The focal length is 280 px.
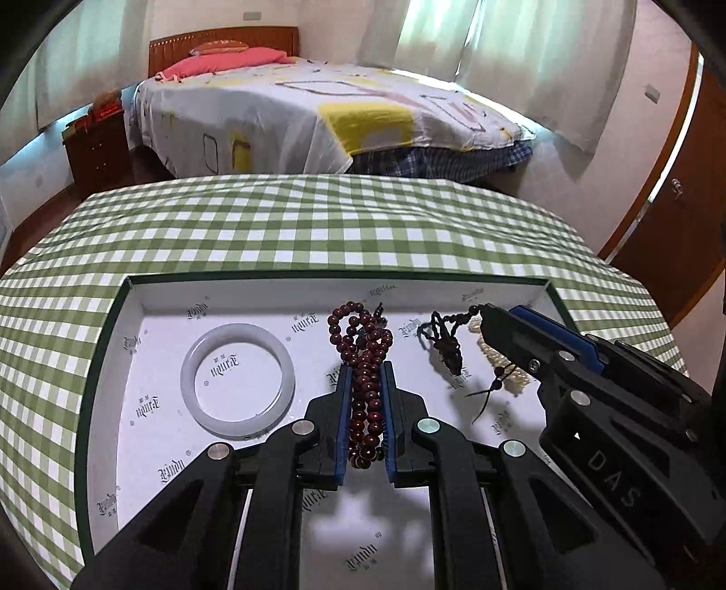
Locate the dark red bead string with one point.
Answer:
(363, 358)

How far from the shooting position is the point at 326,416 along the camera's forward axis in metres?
0.09

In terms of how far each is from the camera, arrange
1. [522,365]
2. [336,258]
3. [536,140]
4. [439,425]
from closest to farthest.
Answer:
[439,425] < [522,365] < [336,258] < [536,140]

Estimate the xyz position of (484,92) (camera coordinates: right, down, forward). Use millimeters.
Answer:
(653, -1179, 1119)

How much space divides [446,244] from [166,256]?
0.26 m

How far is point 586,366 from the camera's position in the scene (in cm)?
9.3

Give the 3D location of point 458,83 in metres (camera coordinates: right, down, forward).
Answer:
(0.540, -1.305, 1.200)

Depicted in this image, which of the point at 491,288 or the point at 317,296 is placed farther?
the point at 491,288

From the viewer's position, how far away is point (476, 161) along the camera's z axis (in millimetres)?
814

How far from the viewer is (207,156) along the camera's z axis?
1.874 feet

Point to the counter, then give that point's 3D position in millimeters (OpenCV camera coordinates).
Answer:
[317,218], at (-47, -82, 253)

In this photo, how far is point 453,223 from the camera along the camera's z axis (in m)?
0.28

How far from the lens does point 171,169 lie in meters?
0.86

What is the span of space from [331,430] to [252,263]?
0.17 metres

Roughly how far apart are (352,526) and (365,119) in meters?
0.49

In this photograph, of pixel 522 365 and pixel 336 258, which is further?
pixel 336 258

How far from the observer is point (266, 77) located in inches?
22.73

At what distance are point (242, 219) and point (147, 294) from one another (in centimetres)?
12.5

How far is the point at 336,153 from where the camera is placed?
0.36m
